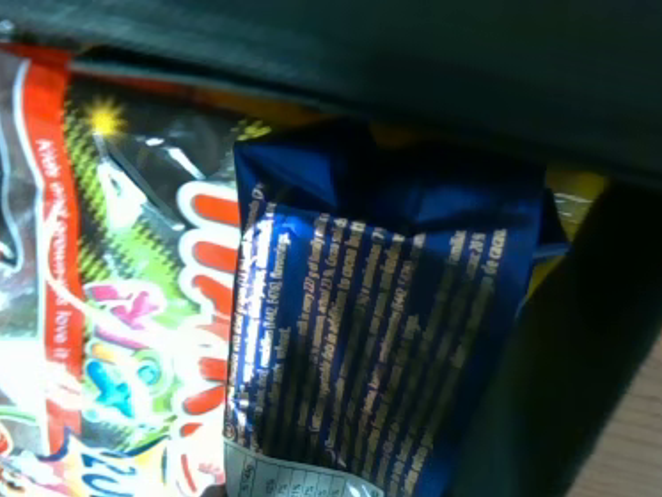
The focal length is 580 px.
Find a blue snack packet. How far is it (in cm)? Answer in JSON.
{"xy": [393, 240], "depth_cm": 6.0}
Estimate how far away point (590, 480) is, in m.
0.188
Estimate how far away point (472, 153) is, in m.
0.068
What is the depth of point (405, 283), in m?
0.061
